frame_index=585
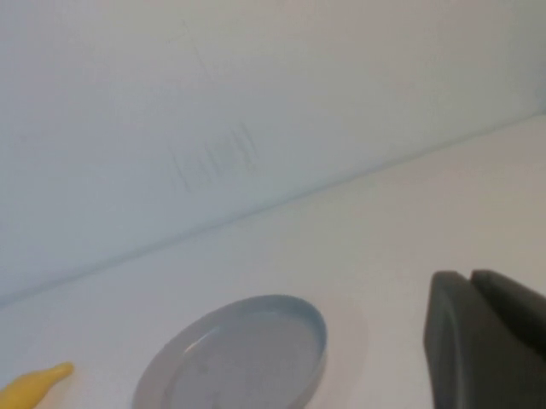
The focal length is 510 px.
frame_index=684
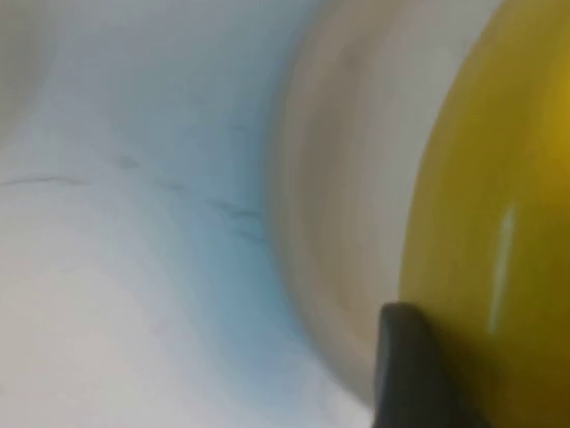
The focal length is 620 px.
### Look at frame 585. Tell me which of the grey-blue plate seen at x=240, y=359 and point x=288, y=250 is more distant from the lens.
point x=288, y=250

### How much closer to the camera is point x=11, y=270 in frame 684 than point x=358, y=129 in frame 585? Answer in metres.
0.644 m

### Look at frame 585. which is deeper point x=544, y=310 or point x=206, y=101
point x=206, y=101

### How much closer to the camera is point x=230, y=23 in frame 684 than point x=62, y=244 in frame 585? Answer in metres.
0.603 m

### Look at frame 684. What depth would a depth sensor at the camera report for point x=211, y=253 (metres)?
0.229 m

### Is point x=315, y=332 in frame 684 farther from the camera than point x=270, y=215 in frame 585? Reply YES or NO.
NO

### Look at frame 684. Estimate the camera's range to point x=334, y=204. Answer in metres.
0.234 m

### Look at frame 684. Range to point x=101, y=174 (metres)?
0.222 m

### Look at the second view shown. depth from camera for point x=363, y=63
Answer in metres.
0.240 m

